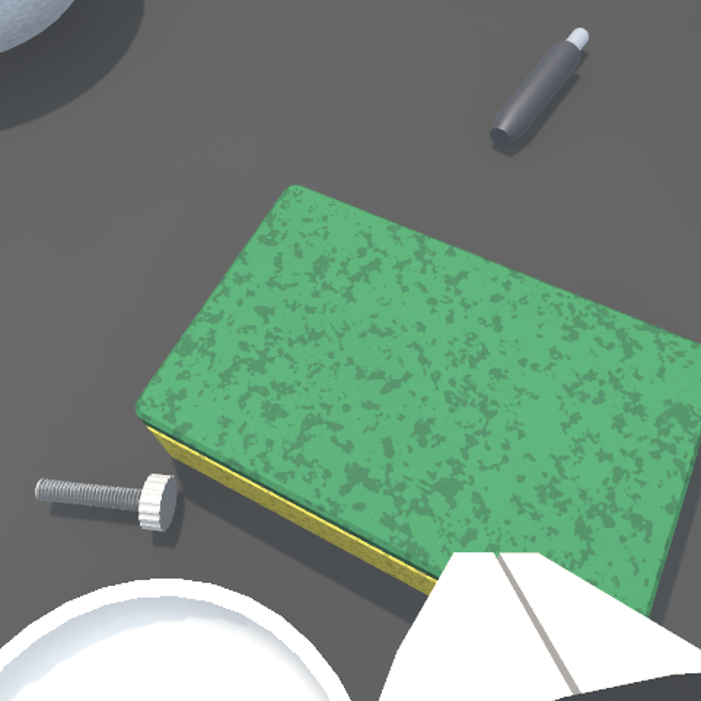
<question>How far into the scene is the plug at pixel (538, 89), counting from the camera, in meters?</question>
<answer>around 0.197 m</answer>
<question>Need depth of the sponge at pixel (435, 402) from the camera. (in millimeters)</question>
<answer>around 134 mm</answer>
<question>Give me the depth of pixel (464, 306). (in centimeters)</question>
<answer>around 14.3 cm</answer>
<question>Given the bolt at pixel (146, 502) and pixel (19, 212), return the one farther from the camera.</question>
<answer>pixel (19, 212)</answer>
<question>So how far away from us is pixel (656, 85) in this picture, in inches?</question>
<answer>around 8.3 in</answer>
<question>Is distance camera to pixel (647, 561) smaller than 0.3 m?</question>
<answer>yes</answer>
